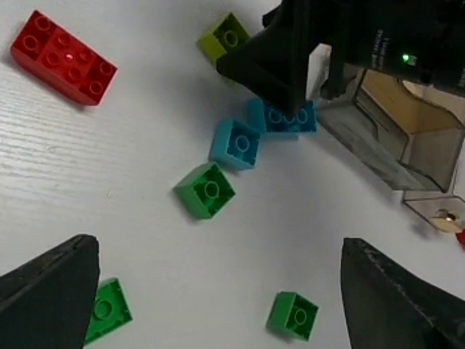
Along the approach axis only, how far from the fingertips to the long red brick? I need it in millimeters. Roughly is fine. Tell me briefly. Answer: 195 millimeters more.
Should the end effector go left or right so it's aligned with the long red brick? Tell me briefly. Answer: The answer is left.
